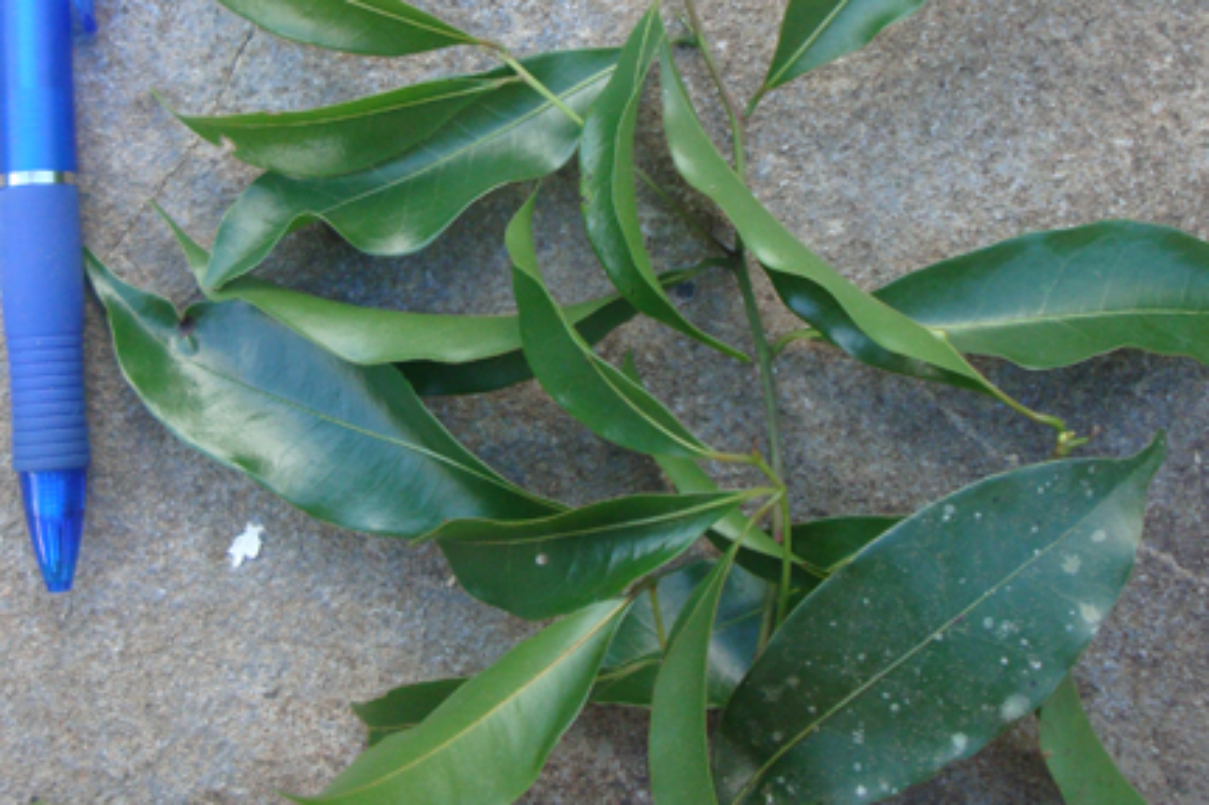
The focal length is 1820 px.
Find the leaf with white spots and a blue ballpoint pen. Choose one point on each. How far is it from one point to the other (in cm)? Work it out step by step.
Leaf with white spots: at (938, 638), depth ≈ 26.5 cm
Blue ballpoint pen: at (37, 113), depth ≈ 29.6 cm
Offset in the image plane ≈ 16.1 cm
Depth offset = 29.6 − 26.5 = 3.1 cm
Distance = √(offset in the image plane² + depth offset²) = √(16.1² + 3.1²) = 16.4 cm
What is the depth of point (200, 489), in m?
0.301
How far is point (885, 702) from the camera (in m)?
0.267
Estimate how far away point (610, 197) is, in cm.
25.8
